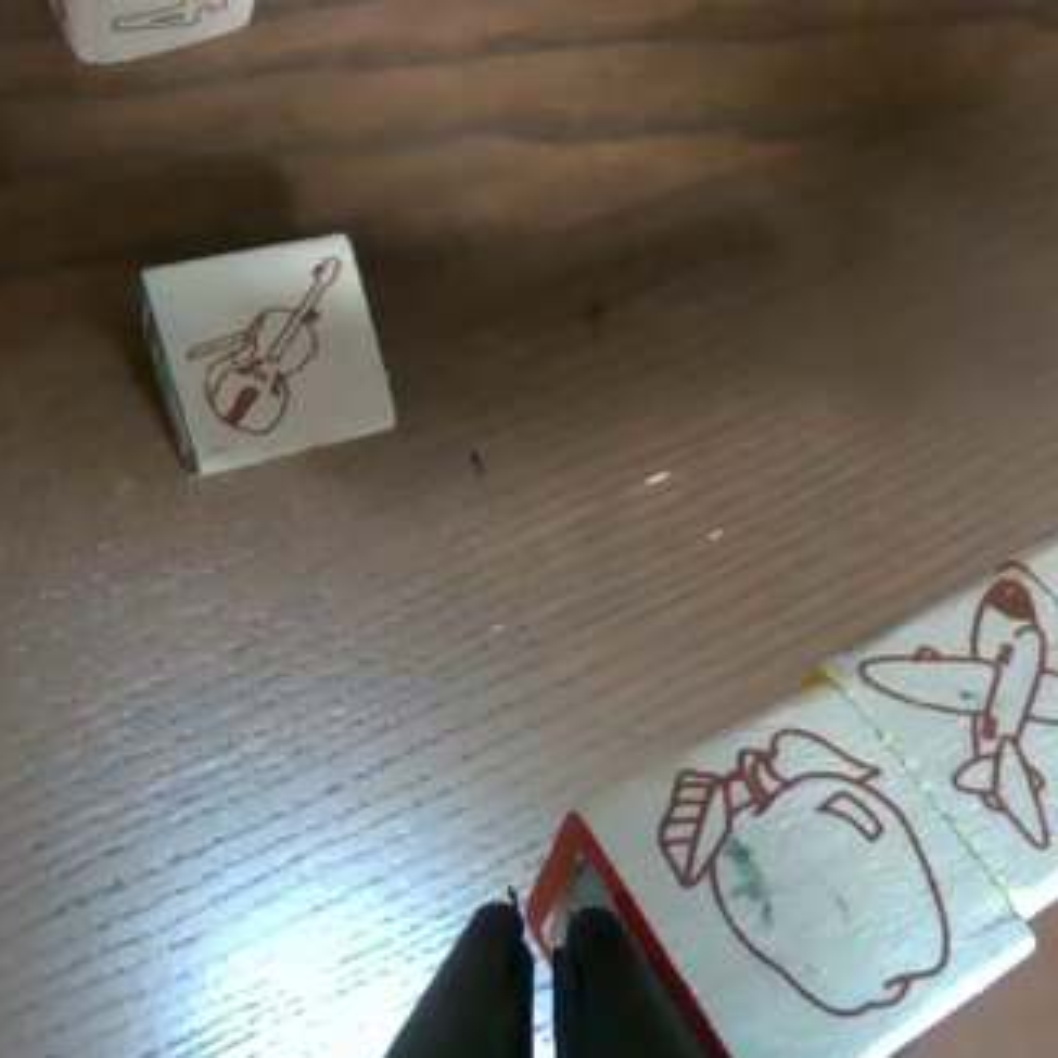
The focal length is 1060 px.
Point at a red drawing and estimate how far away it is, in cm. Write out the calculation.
Location: (795, 841)
Edges: (738, 758), (885, 1008)
Apparent size = √((885 − 738)² + (1008 − 758)²) = 290 px
True size ≈ 2.3 cm
Distance from the camera = focal length × true size / apparent size = 1060 × 2.3 / 290 = 8.4 cm
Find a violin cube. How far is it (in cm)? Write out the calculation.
Location: (255, 314)
Edges: (161, 377), (369, 324)
Apparent size = √((369 − 161)² + (377 − 324)²) = 215 px
True size ≈ 3.1 cm
Distance from the camera = focal length × true size / apparent size = 1060 × 3.1 / 215 = 15.3 cm
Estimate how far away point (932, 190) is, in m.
0.233
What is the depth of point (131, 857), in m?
0.180
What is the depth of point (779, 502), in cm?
22.4
